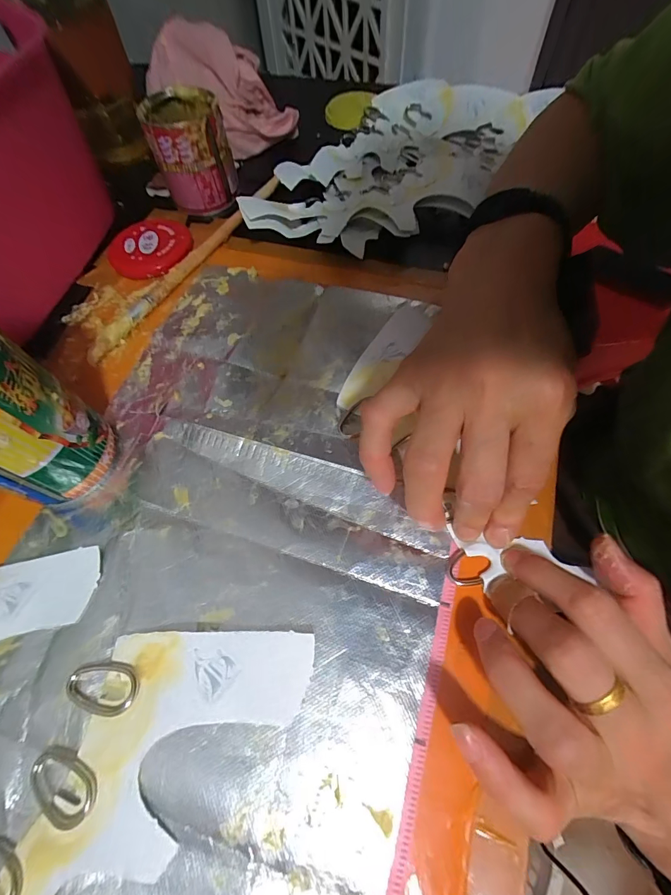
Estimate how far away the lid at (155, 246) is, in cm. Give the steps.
Edge pixels: (108, 261), (192, 235)
Physical size: about 7.3 cm
Apparent size = sqrt((192 - 108)^2 + (261 - 235)^2) = 88 px
Focal length: about 380 px
Distance = focal length * physical size / apparent size = 380 * 7.3 / 88 = 31.5 cm
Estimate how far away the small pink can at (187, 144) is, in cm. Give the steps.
Edge pixels: (168, 88), (215, 215)
Physical size: about 11.9 cm
Apparent size = sqrt((215 - 168)^2 + (215 - 88)^2) = 135 px
Distance = focal length * physical size / apparent size = 380 * 11.9 / 135 = 33.5 cm
